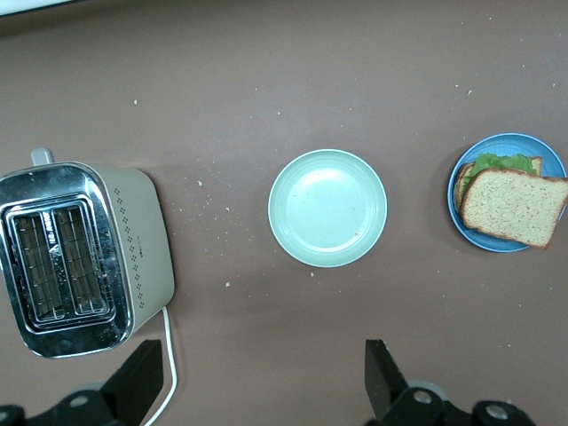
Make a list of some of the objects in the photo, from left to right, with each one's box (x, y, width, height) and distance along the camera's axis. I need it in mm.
1. white toaster: [0, 148, 174, 210]; 460 mm
2. blue plate: [268, 149, 119, 118]; 595 mm
3. blue plate: [447, 133, 119, 119]; 579 mm
4. sandwich: [454, 154, 114, 95]; 534 mm

